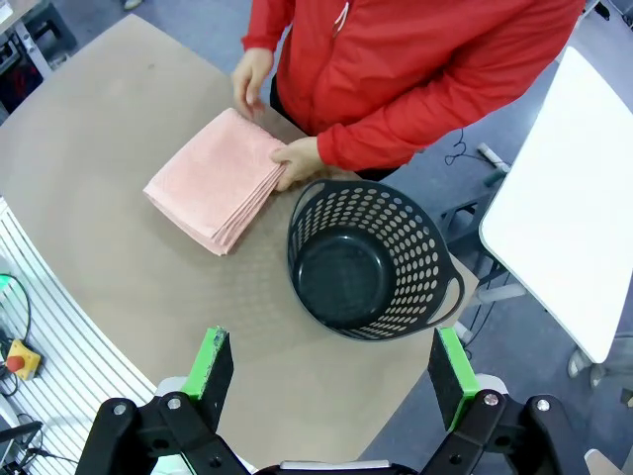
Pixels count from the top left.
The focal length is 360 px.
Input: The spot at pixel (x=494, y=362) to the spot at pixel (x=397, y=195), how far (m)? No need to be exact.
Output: 1.54
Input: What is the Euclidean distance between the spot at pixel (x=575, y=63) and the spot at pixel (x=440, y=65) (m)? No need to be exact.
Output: 1.18
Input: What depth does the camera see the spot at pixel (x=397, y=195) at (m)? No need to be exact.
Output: 0.57
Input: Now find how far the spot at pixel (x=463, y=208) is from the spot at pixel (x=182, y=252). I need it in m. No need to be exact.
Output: 1.40
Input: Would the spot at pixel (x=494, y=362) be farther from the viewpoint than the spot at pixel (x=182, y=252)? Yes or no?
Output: yes
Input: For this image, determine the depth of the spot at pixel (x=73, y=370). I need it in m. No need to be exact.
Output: 0.69
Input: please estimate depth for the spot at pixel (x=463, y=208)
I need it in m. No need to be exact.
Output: 1.64
